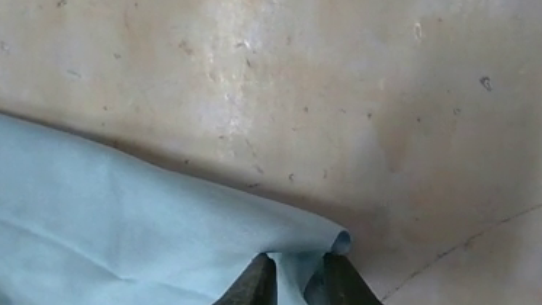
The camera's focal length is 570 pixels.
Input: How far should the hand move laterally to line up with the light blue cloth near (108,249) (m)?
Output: 0.061 to the left
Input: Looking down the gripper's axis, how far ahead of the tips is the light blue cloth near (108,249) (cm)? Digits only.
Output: 1.9
